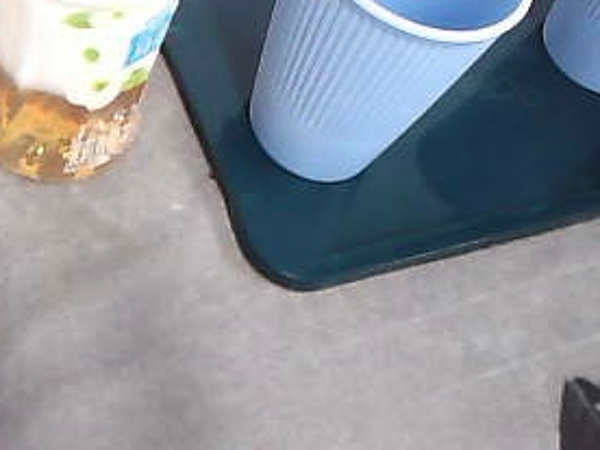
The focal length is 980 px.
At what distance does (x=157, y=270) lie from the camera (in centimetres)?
36.0

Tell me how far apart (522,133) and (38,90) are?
0.743 ft

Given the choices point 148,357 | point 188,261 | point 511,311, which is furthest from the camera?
point 511,311

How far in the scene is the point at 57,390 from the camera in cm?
32.8

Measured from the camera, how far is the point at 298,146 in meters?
0.38

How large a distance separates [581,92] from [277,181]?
0.17 meters

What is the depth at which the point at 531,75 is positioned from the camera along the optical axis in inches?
18.39

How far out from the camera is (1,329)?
0.33m

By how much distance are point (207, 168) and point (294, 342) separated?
0.256ft

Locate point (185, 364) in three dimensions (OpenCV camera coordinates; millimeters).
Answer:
(-40, 49, 347)

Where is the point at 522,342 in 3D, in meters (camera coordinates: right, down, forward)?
(0.088, 0.046, 0.395)

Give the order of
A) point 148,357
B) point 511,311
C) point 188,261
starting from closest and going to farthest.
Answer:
point 148,357, point 188,261, point 511,311

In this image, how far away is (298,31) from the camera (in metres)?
0.34

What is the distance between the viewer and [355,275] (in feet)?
1.25

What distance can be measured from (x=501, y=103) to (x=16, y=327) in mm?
240

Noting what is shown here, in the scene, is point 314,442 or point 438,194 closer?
point 314,442

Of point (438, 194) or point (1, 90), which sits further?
point (438, 194)

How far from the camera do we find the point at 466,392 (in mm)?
377

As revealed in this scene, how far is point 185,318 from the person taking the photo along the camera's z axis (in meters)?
0.35

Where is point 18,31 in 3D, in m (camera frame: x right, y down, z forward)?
(-0.086, -0.059, 0.297)

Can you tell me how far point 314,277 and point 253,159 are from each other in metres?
0.06

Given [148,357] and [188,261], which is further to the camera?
[188,261]

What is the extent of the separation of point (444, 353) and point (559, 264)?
7.4 centimetres
